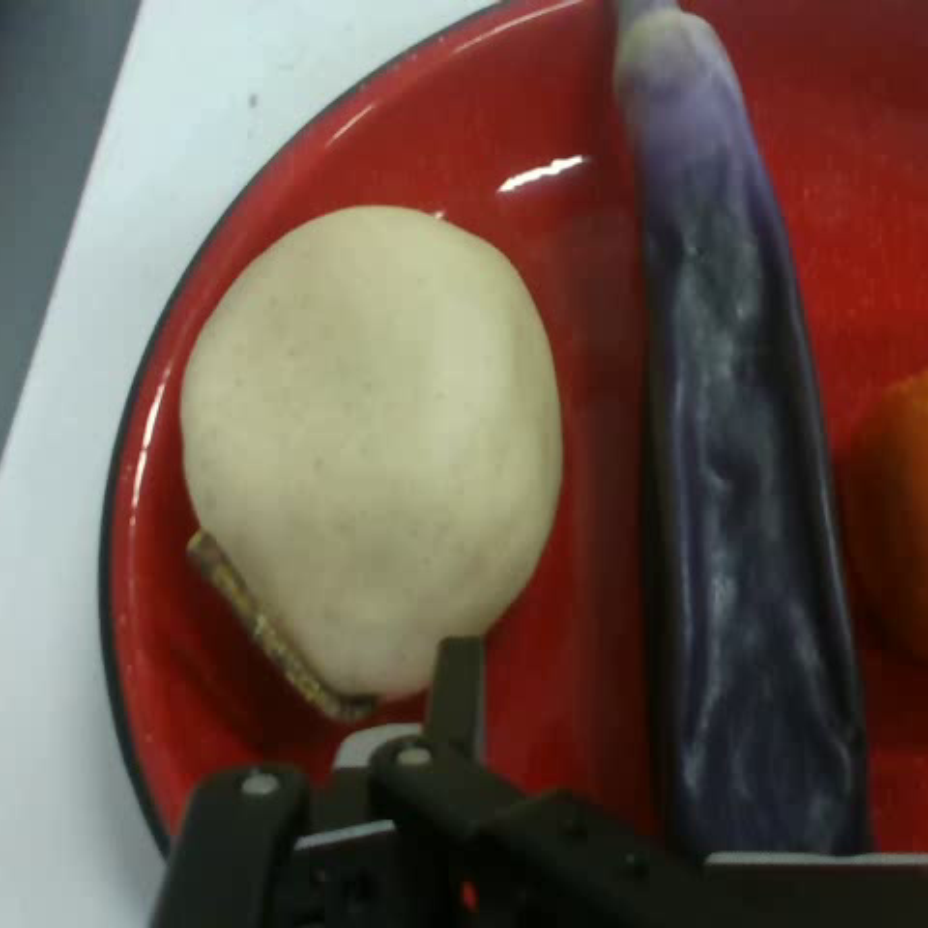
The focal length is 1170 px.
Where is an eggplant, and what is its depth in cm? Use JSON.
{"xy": [758, 700], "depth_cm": 19.0}
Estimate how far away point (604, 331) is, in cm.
26.5
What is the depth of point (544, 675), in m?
0.239
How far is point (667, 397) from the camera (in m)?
0.212
